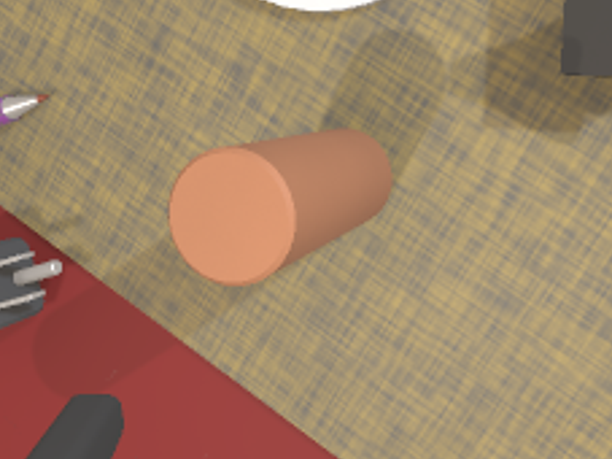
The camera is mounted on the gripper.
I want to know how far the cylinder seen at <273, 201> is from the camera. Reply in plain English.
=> I'd estimate 16.0 centimetres.
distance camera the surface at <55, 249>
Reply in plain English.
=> That's 28.0 centimetres.
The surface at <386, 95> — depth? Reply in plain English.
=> Roughly 22.1 centimetres from the viewpoint.
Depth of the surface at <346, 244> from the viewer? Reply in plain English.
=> Roughly 23.5 centimetres.
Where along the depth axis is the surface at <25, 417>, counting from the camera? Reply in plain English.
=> It's roughly 29.8 centimetres from the lens.
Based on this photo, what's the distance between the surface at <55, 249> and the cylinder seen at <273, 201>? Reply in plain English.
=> I get 14.4 centimetres.
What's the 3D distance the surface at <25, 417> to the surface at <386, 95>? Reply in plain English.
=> Estimated: 17.7 centimetres.
